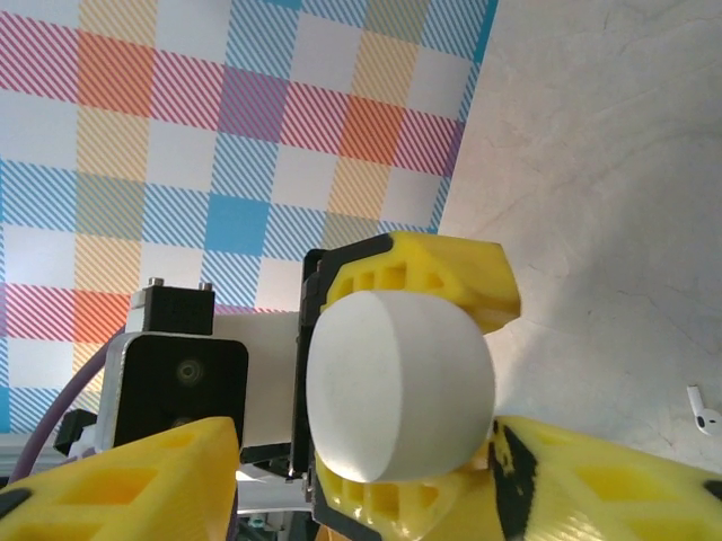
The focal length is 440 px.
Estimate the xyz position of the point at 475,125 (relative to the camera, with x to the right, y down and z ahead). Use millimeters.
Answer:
(163, -199, 601)

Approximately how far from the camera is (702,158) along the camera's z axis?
0.982 ft

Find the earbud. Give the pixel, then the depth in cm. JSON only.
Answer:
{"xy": [702, 408], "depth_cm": 27.9}

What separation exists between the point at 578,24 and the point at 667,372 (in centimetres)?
33.8

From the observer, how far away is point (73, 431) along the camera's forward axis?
384 mm

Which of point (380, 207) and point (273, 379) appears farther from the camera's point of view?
point (380, 207)

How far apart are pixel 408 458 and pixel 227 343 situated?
87mm

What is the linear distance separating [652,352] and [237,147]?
548 mm

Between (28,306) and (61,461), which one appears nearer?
(61,461)

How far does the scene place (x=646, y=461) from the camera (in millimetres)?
69

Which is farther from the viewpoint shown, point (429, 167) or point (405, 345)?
point (429, 167)

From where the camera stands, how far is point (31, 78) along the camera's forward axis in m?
0.549

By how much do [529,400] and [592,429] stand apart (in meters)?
0.079

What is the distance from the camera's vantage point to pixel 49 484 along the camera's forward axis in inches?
2.53

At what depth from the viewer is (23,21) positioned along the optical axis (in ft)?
1.735

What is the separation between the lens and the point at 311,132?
645 millimetres

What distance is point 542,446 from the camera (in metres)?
0.074

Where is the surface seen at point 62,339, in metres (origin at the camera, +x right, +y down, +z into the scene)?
(-0.447, 0.103, 0.670)
